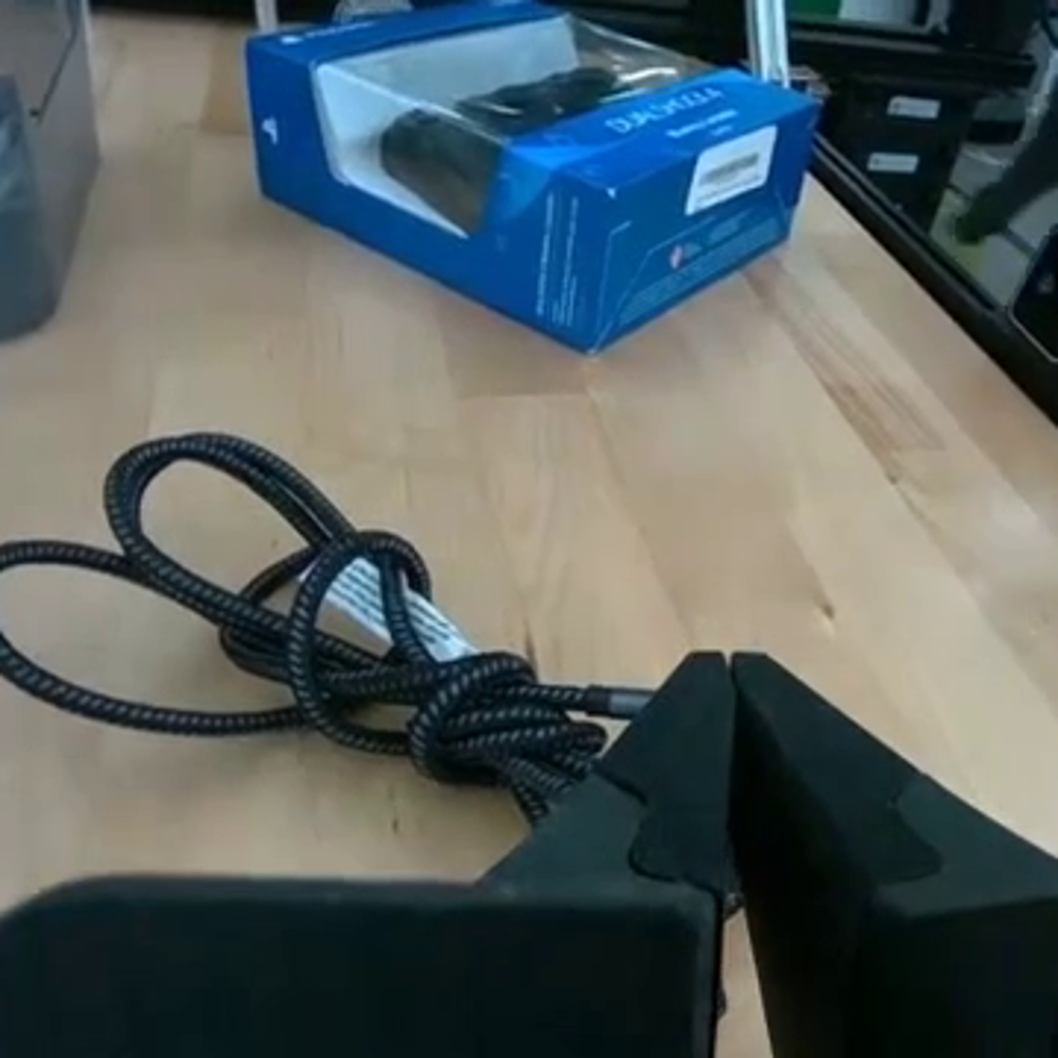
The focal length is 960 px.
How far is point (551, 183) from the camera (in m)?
0.335
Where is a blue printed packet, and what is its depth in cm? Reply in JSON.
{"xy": [539, 154], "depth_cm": 33.7}
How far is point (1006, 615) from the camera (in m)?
0.292
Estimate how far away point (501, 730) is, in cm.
19.5
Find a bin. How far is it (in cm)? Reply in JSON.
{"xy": [13, 216], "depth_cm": 29.5}
